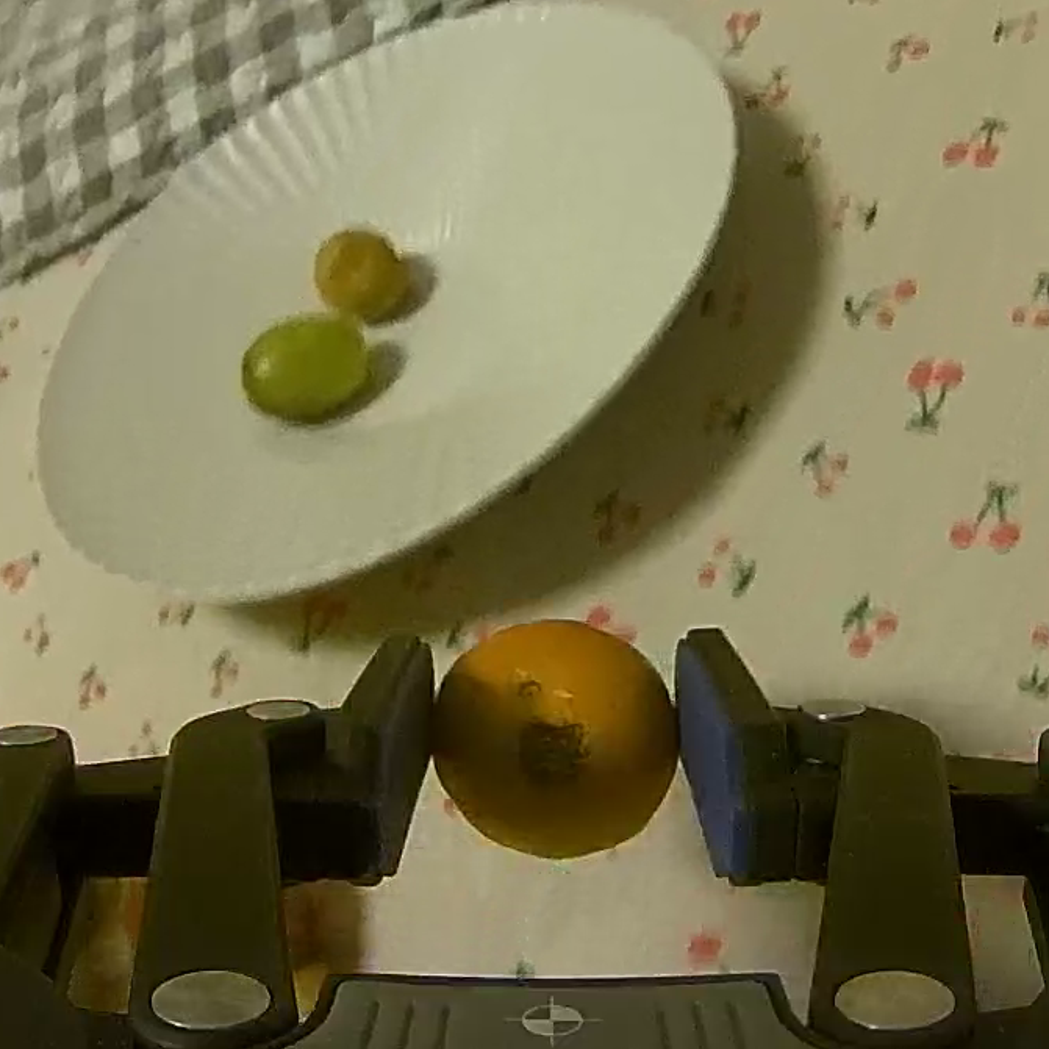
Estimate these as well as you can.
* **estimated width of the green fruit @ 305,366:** 0.03 m
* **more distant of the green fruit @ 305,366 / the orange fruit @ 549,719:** the green fruit
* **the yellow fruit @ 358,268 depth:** 0.33 m
